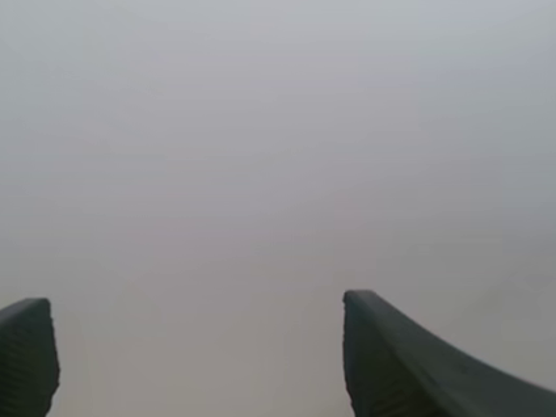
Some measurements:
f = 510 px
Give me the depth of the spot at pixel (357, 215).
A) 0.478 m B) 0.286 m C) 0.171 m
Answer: A
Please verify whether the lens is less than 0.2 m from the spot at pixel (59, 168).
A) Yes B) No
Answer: B
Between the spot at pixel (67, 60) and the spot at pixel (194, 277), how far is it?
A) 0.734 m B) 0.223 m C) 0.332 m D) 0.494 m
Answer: B
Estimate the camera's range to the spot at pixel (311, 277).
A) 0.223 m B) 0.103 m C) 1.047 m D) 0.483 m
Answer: D
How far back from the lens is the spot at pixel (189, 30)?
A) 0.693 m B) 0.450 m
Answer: B
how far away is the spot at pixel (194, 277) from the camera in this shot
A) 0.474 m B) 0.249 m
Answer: A
